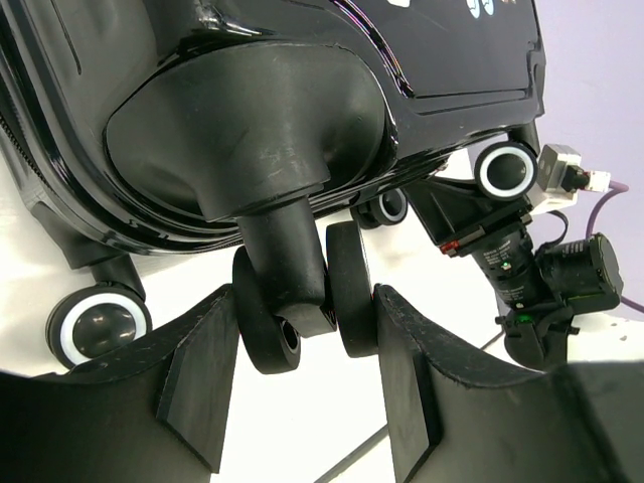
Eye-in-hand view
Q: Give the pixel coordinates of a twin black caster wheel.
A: (264, 333)
